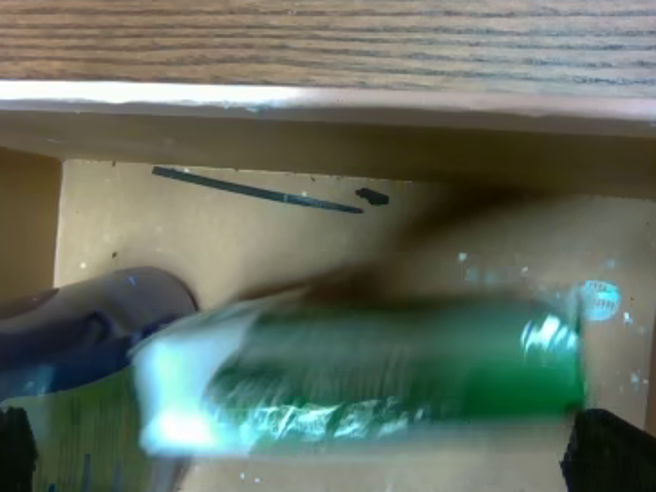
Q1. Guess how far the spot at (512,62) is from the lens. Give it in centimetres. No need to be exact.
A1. I'd say 17 centimetres.

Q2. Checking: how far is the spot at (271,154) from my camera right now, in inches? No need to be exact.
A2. Estimated at 5 inches.

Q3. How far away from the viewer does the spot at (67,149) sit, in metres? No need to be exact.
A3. 0.16 metres.

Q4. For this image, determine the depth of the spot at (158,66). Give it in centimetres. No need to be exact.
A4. Its depth is about 19 centimetres.

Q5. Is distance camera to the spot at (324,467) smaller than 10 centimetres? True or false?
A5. False.

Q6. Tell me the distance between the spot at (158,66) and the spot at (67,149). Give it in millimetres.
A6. Close to 47 millimetres.

